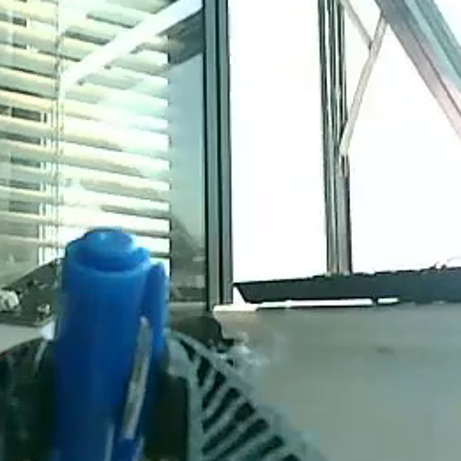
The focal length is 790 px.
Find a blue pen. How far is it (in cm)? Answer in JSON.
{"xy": [108, 347], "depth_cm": 11.6}
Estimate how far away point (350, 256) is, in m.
0.917
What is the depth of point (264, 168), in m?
0.894
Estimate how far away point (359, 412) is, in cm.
69.5
